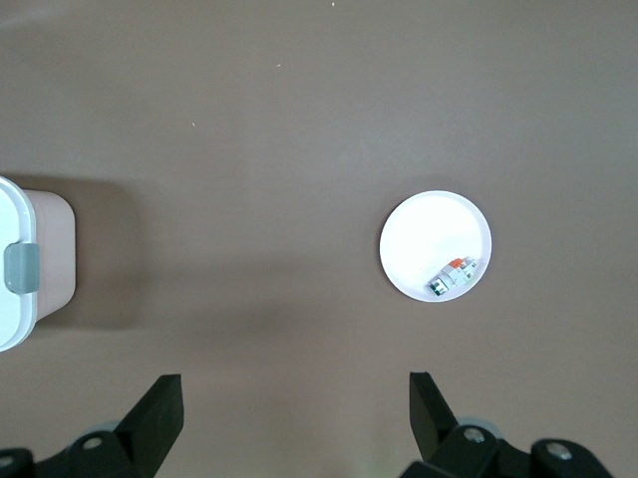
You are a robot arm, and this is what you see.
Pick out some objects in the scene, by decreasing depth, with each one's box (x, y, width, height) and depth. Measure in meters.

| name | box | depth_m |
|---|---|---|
| white round plate | [380, 191, 111, 111] | 0.642 |
| white plastic container | [0, 176, 76, 176] | 0.508 |

